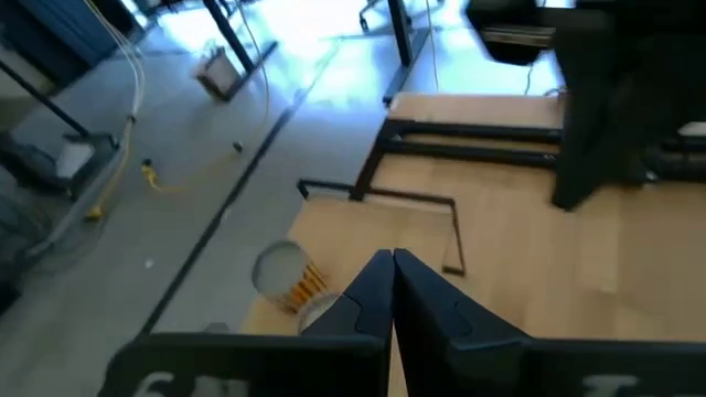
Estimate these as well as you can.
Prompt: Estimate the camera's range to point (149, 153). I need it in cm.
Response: Roughly 261.9 centimeters.

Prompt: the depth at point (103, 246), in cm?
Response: I'd say 215.9 centimeters.

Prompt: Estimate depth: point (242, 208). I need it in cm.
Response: 198.8 centimeters or so.

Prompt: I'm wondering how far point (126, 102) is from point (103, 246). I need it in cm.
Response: It's about 168.4 centimeters.

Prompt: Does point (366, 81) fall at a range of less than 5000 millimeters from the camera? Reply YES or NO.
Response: YES

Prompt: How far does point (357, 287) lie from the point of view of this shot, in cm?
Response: Estimated at 7.8 centimeters.

